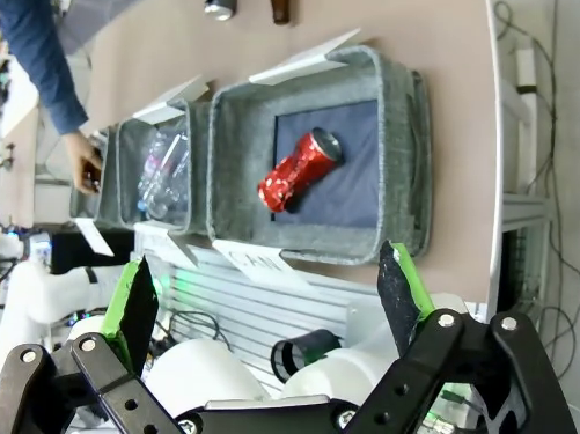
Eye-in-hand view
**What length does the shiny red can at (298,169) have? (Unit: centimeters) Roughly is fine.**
13 cm

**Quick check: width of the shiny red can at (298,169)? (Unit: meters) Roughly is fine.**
0.05 m

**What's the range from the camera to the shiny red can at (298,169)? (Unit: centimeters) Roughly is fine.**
54 cm

